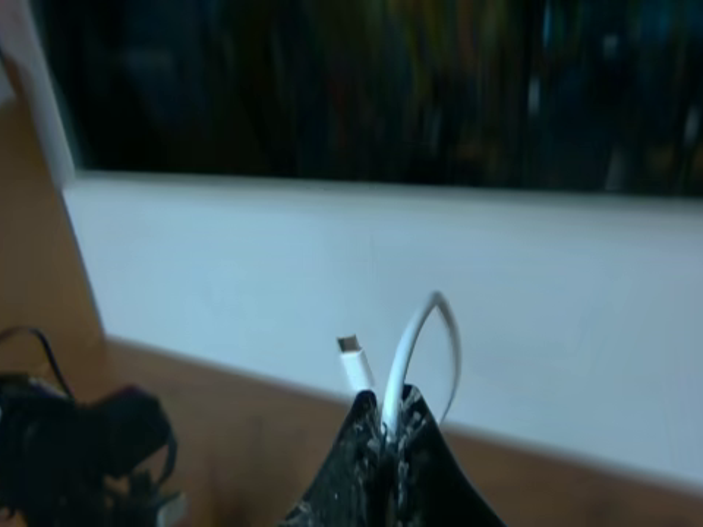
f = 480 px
How far is the surface at 24,457 from the surface at 210,473? Roughly is fine.
0.41m

Give me the range from the camera to the surface at 620,314. Roughly is fine.
0.58m

Now determine: the surface at 24,457 or the surface at 582,353, which is farther from the camera?
the surface at 582,353

